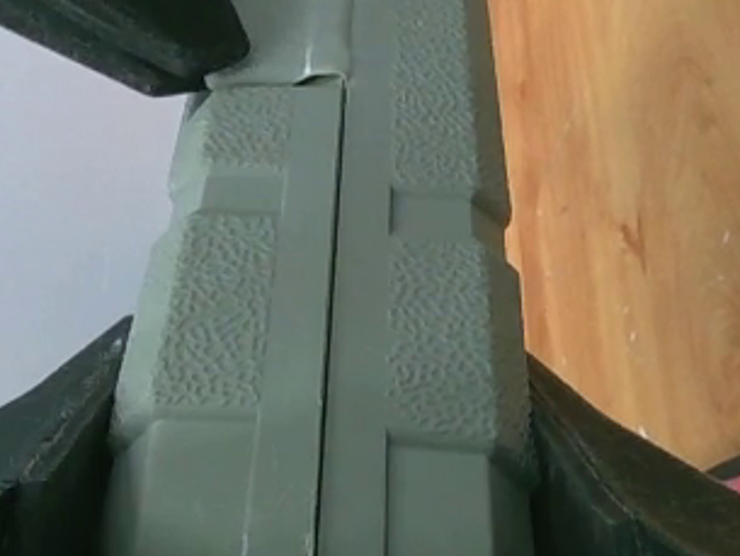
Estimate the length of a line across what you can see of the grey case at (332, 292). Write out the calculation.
Physical size: about 4.3 cm
Endpoints: (141, 296), (517, 289)
Apparent size = sqrt((517 - 141)^2 + (296 - 289)^2) = 376 px
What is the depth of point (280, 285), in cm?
10.5
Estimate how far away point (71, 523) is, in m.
0.093
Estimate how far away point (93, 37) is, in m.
0.129
